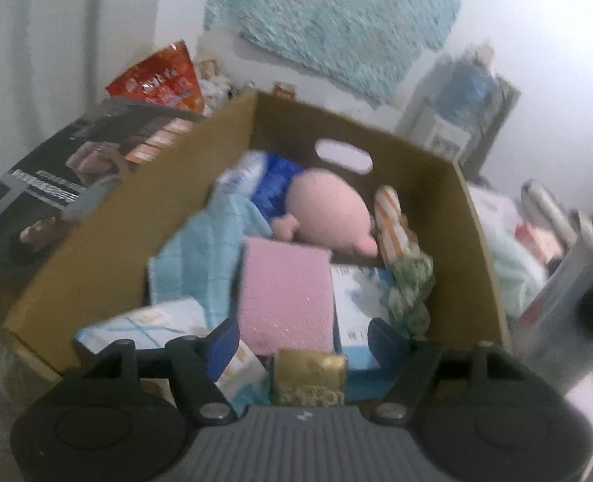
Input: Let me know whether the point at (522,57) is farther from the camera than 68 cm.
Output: yes
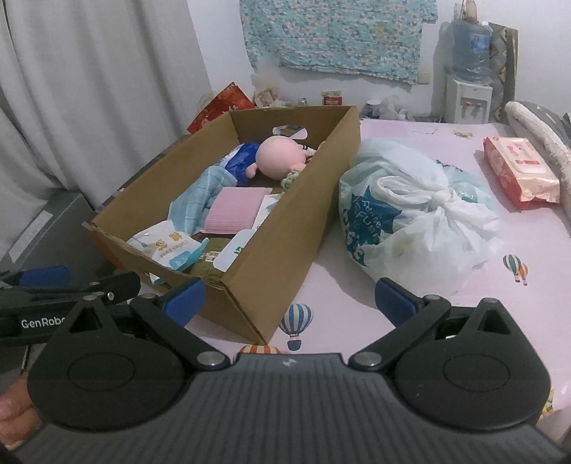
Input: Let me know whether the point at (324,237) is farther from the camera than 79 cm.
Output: no
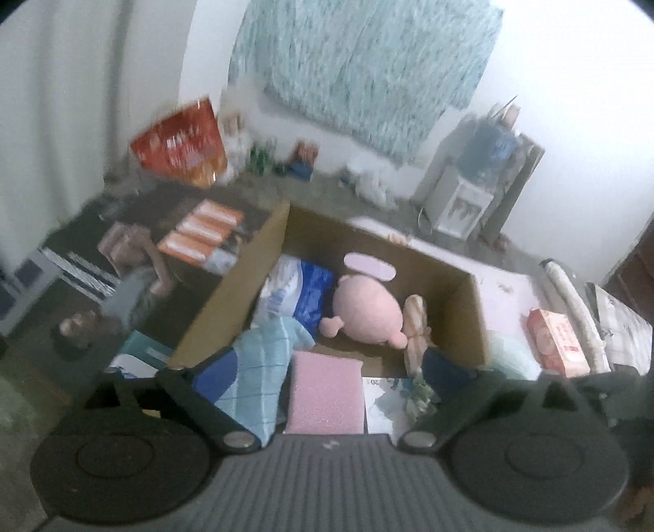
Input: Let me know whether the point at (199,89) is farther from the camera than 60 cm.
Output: yes
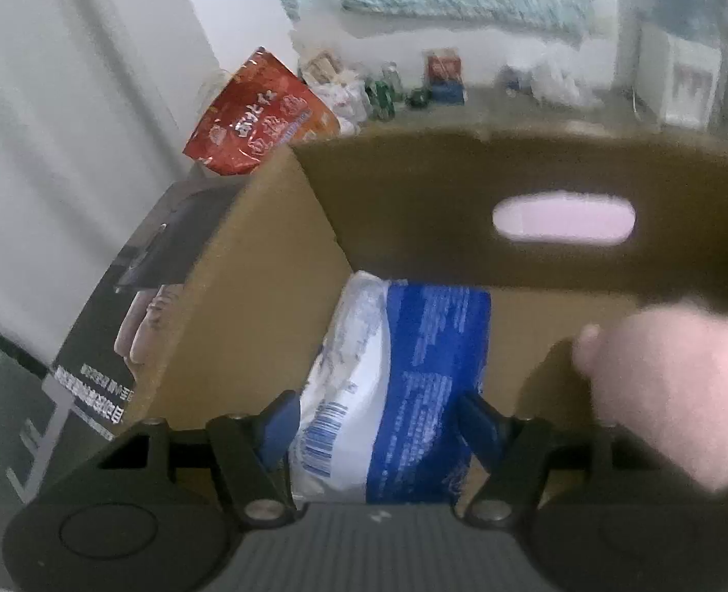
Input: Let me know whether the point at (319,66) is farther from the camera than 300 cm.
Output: no
